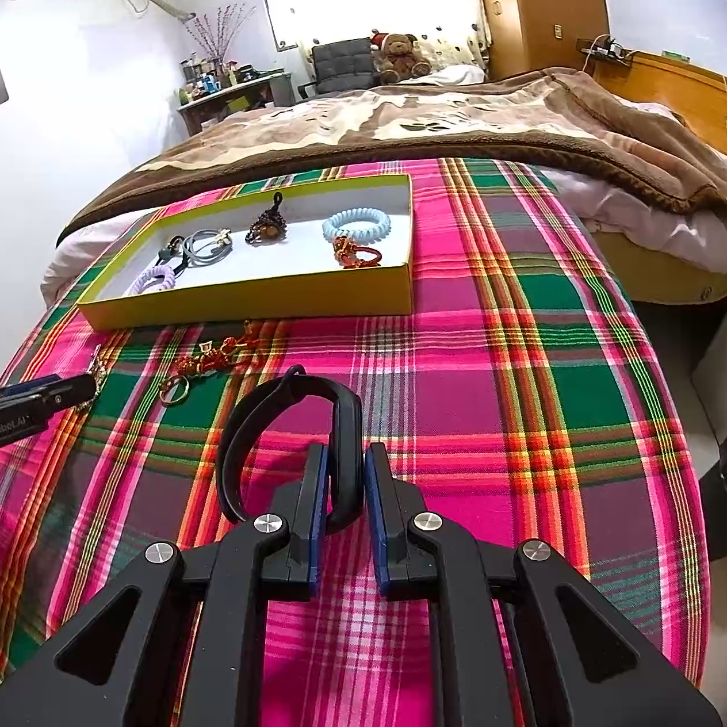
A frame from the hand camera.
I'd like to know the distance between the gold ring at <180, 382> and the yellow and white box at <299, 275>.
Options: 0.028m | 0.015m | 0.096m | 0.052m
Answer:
0.096m
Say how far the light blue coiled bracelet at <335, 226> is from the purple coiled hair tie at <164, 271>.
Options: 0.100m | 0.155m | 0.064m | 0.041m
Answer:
0.155m
